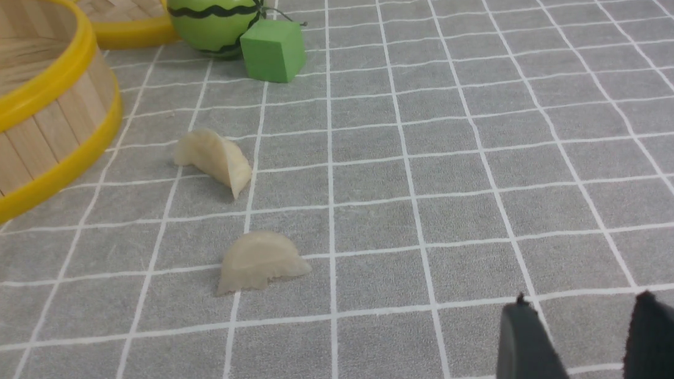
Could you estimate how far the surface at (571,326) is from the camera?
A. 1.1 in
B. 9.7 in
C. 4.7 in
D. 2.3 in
B. 9.7 in

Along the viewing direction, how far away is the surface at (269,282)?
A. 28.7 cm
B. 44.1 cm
A. 28.7 cm

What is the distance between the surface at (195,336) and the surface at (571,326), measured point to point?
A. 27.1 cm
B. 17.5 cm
B. 17.5 cm

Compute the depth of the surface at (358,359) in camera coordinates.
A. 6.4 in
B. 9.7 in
B. 9.7 in

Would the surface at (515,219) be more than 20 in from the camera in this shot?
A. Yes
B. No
B. No

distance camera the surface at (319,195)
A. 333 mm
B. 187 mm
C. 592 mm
A. 333 mm

